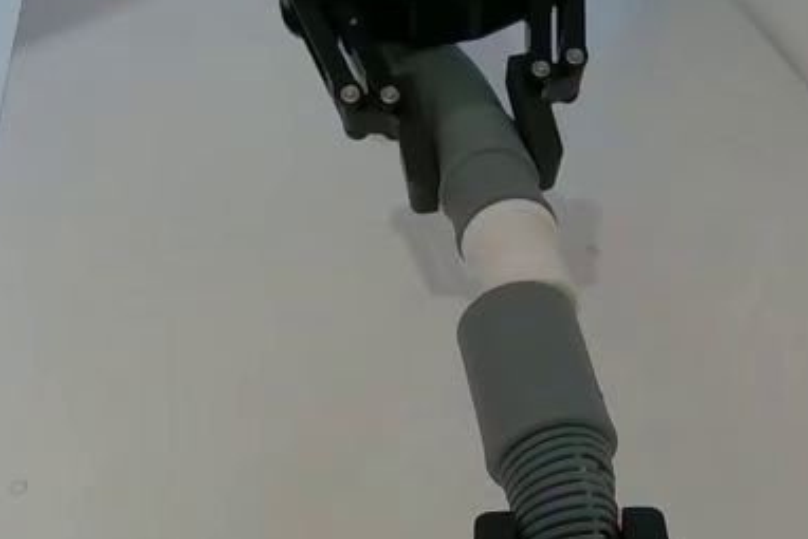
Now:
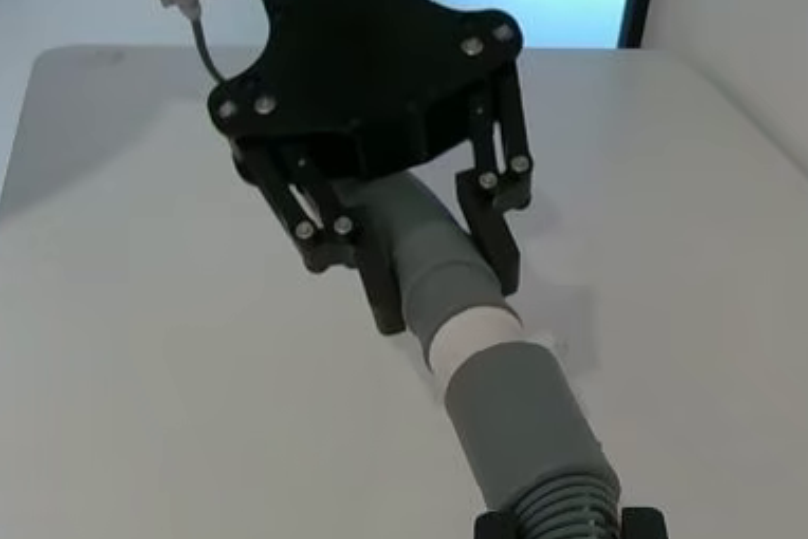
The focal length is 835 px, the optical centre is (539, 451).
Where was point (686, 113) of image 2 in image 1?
[718, 36]
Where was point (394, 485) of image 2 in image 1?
[422, 361]
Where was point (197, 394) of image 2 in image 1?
[224, 251]
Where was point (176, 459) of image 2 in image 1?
[203, 312]
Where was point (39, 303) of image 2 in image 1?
[55, 140]
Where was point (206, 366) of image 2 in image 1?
[232, 225]
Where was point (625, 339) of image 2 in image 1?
[648, 250]
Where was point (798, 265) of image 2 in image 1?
out of view
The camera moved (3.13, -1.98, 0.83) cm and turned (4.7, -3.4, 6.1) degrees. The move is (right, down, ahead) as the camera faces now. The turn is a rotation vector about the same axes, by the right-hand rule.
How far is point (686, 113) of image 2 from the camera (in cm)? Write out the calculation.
Same point in image 1: (718, 36)
Lens distortion: small
With the camera's turn undone = (718, 36) rotated by (-4.7, 3.4, -6.1) degrees = (722, 95)
Shift in x = 722 - 686 = 36 px
Pixels from centre = 722 - 539 = 183 px
Depth = (focal length * move right - pixels from centre * move ahead) / shift = (835 * 3.13 - 183 * 0.83) / 36 = (2613.55 - 151.89) / 36 = 2461.66 / 36 = 68.4 cm
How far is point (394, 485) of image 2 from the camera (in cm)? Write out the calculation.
Same point in image 1: (422, 361)
Lens distortion: small
With the camera's turn undone = (422, 361) rotated by (-4.7, 3.4, -6.1) degrees = (467, 440)
Shift in x = 467 - 394 = 73 px
Pixels from centre = 467 - 539 = -72 px
Depth = (focal length * move right - pixels from centre * move ahead) / shift = (835 * 3.13 - (-72) * 0.83) / 73 = (2613.55 - (-59.76)) / 73 = 2673.31 / 73 = 36.6 cm
